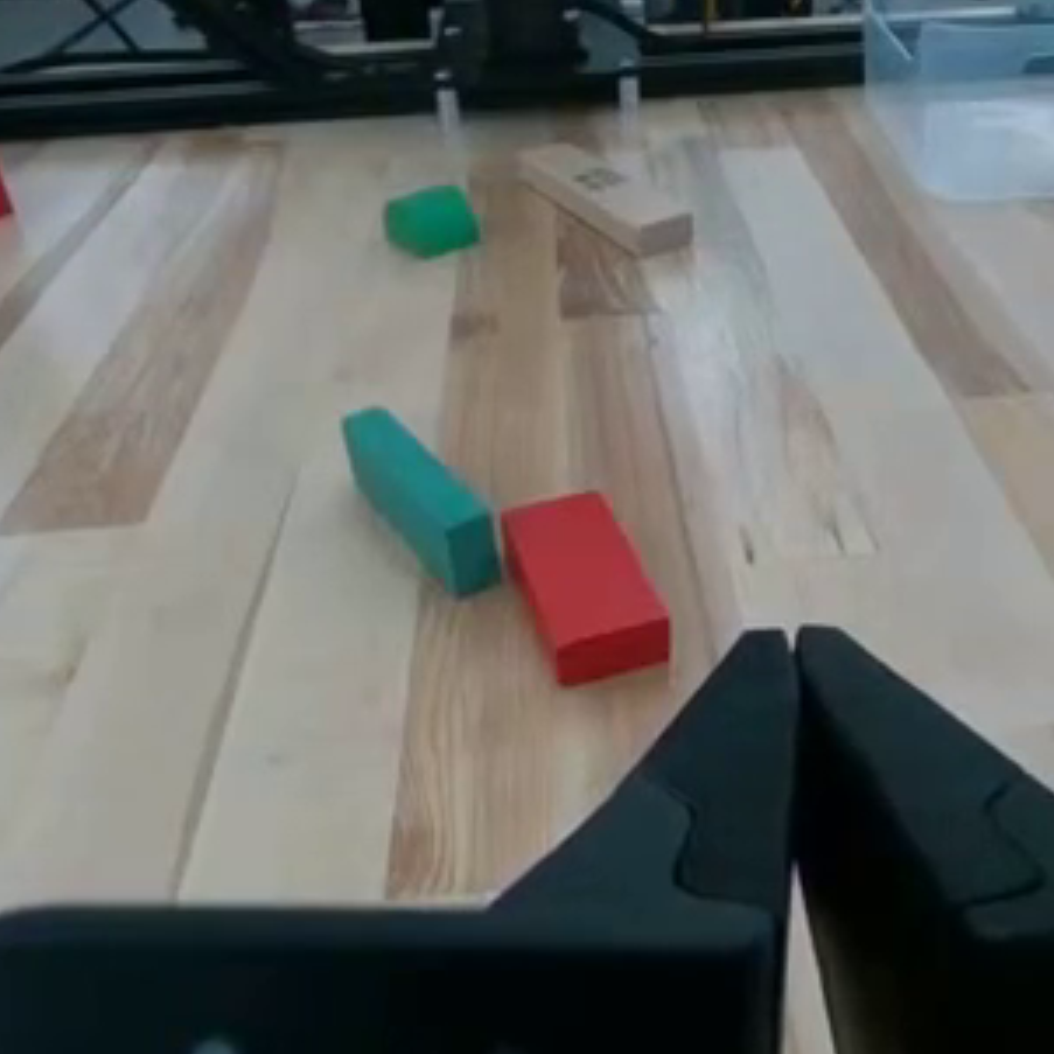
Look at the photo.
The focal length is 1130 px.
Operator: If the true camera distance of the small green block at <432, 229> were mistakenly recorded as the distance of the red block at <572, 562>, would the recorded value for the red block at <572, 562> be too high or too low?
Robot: Too high
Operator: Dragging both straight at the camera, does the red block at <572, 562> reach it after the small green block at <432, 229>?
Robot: No
